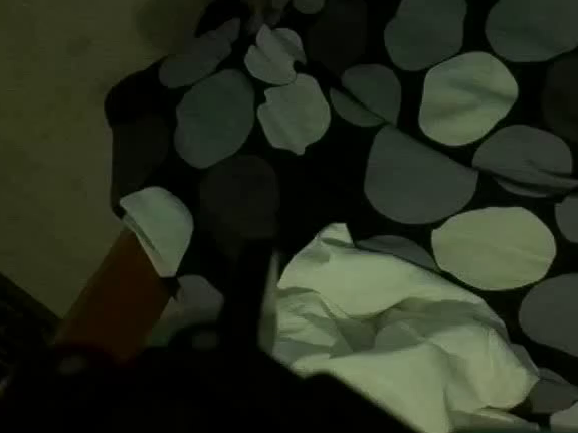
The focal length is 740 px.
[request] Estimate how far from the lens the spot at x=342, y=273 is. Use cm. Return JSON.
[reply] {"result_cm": 65.0}
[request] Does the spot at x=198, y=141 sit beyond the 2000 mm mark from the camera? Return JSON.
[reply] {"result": false}
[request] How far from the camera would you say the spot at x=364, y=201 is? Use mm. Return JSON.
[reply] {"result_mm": 653}
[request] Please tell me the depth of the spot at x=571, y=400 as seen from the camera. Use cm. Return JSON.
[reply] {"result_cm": 70.5}
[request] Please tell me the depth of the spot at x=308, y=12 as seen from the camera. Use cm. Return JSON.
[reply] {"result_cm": 73.8}
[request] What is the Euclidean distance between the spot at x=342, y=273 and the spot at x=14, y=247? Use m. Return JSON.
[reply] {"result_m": 1.541}
